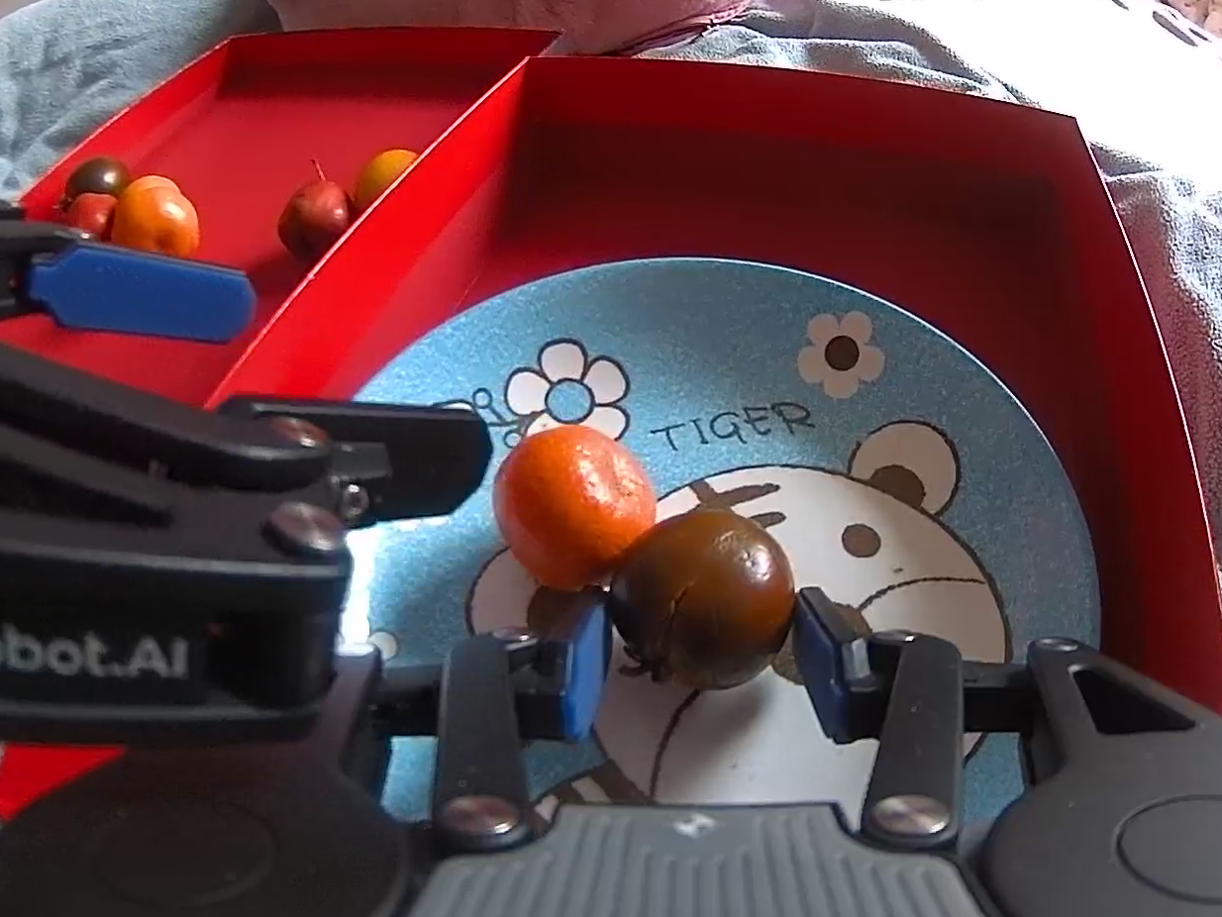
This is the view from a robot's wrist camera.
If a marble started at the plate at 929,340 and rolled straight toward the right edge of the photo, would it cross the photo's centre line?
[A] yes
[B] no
[B]
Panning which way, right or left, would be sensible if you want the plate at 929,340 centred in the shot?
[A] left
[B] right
[B]
